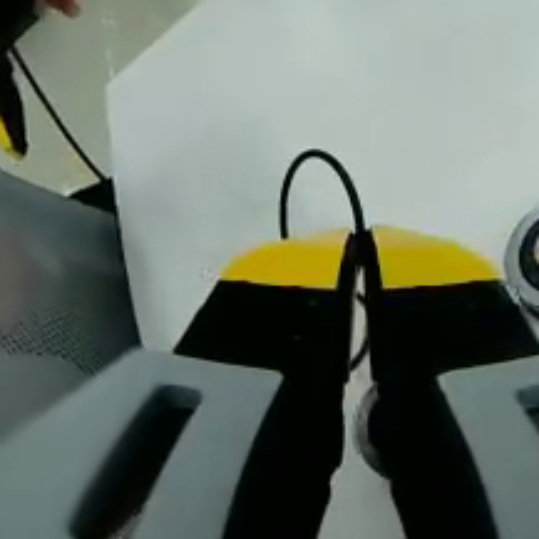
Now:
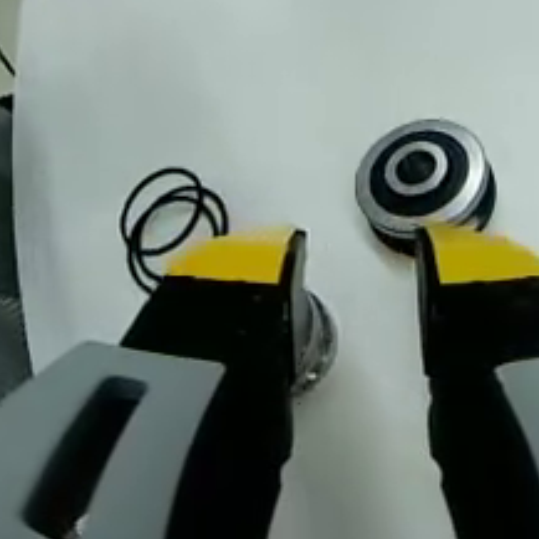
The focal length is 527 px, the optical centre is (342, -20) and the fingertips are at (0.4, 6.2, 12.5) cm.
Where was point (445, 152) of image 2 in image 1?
out of view
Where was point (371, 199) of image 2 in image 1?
[522, 280]
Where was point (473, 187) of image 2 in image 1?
out of view
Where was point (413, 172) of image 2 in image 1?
out of view
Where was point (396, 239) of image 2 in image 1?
out of view
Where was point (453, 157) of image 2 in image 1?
out of view
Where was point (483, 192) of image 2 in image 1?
out of view
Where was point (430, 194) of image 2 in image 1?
out of view
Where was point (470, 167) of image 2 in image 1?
out of view
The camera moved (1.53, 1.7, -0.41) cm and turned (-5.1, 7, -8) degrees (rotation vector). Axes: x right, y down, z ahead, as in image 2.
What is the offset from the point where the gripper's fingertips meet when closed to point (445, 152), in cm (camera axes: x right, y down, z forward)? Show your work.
Same point in image 1: out of view, so can't triangulate
Depth ≈ 15.1 cm
Right of the camera ≈ 3.1 cm
Down from the camera ≈ 5.2 cm
From the fingertips = (right, down, depth) - fingertips = (3.1, 5.2, 15.1) - (0.4, 6.2, 12.5) = (2.7, -1.0, 2.6) cm
Between the fingers? no
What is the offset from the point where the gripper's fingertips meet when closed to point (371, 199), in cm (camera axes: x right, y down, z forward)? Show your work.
Same point in image 1: (522, 280)
Lens distortion: too large to triangulate
Depth ≈ 14.7 cm
Right of the camera ≈ 0.9 cm
Down from the camera ≈ 6.5 cm
From the fingertips = (right, down, depth) - fingertips = (0.9, 6.5, 14.7) - (0.4, 6.2, 12.5) = (0.5, 0.3, 2.2) cm
Between the fingers? no
